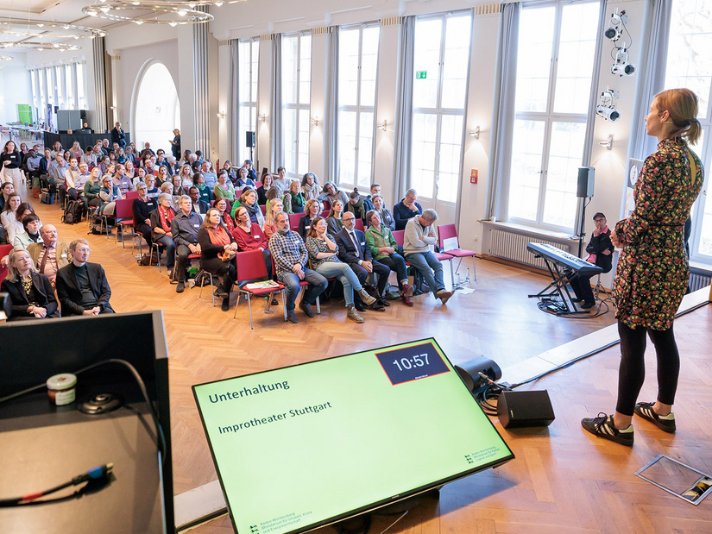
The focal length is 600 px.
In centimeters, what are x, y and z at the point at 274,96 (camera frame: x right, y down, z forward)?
(-194, -413, 1457)

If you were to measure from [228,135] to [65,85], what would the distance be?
17651mm

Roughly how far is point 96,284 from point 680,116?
493cm

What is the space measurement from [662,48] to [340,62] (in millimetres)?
6987

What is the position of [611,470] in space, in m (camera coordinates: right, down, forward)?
(1.19, 0.95, 2.72)

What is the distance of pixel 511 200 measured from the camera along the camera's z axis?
9.82 m

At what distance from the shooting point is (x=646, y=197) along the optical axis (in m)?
2.50

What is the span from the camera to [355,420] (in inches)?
93.7

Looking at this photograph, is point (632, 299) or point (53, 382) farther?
point (632, 299)

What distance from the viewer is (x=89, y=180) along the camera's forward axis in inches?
450

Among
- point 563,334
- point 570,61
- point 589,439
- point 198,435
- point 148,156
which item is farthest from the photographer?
point 148,156

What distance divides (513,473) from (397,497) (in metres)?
0.76

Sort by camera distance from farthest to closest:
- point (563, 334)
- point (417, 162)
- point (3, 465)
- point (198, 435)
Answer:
point (417, 162) → point (563, 334) → point (198, 435) → point (3, 465)

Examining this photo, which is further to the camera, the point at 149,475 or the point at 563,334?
the point at 563,334

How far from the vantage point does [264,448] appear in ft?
7.24

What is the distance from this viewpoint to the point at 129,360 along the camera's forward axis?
141 cm

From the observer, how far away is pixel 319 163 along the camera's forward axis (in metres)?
13.6

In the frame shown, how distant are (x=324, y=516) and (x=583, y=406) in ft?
6.00

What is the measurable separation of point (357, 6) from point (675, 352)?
10632mm

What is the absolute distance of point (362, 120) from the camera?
1248 centimetres

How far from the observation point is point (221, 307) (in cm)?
705

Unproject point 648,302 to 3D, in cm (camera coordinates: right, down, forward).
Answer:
(130, 16, 258)

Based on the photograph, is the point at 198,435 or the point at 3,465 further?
the point at 198,435
